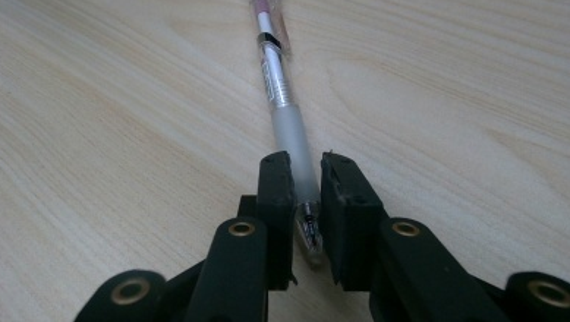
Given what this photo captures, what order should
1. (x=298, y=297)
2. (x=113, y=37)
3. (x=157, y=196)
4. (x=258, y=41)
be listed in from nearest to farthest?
(x=298, y=297)
(x=157, y=196)
(x=258, y=41)
(x=113, y=37)

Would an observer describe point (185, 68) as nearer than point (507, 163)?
No

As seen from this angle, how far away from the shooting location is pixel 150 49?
16.0 centimetres

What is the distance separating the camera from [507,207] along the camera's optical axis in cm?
10.9

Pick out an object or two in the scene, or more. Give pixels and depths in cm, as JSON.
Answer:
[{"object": "counter", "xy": [98, 129], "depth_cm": 13.9}, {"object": "slim pen", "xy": [286, 120], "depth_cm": 10.4}]

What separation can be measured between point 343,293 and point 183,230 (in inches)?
2.33

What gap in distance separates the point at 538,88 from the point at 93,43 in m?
0.210

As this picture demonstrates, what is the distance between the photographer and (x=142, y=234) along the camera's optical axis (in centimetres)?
11.6

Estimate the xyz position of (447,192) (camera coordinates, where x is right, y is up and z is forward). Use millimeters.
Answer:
(57, -11, 113)

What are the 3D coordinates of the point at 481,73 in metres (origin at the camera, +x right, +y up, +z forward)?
(0.082, 0.037, 0.135)

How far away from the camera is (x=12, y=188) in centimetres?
12.9

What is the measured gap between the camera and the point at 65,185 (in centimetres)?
12.8

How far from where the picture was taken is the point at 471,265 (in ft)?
0.335

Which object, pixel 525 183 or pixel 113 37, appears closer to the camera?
pixel 525 183

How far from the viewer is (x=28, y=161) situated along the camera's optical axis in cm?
13.5

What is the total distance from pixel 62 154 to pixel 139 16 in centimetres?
8.7

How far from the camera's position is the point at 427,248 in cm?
6.3

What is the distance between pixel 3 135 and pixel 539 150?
224 mm
